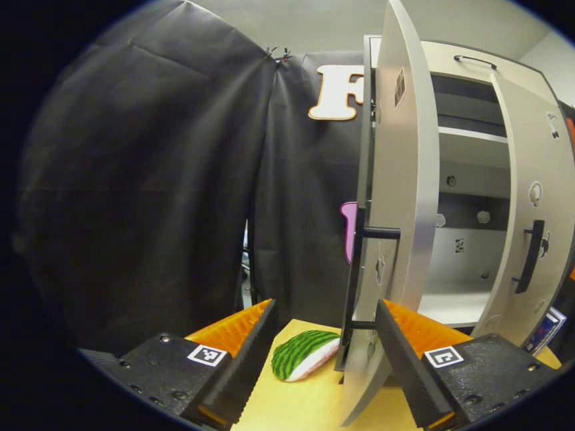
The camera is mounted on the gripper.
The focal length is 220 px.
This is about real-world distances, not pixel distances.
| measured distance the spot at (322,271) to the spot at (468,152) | 64.8 cm |
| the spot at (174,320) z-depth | 46.9 cm |
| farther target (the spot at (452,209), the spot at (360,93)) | The spot at (360,93) |
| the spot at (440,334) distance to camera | 7.1 cm |
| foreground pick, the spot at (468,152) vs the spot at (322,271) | The spot at (468,152) |
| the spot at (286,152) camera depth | 76.2 cm |
